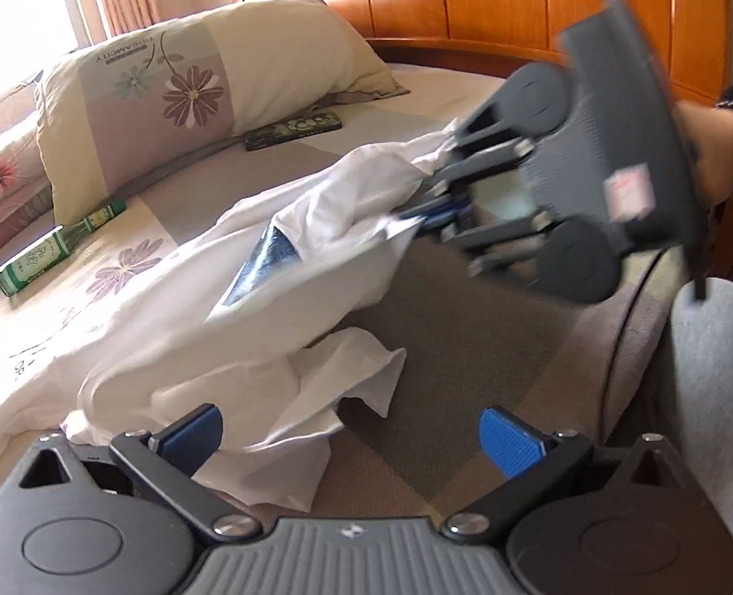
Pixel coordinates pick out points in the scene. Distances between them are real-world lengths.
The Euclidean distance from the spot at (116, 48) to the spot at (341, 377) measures 704 millimetres.
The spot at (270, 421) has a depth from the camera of 222 millimetres.
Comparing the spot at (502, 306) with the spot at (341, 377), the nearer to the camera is the spot at (341, 377).
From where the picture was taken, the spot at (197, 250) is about 337 millimetres away.
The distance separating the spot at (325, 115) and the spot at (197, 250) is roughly 422 millimetres.
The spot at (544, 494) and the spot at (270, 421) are 184 millimetres apart.
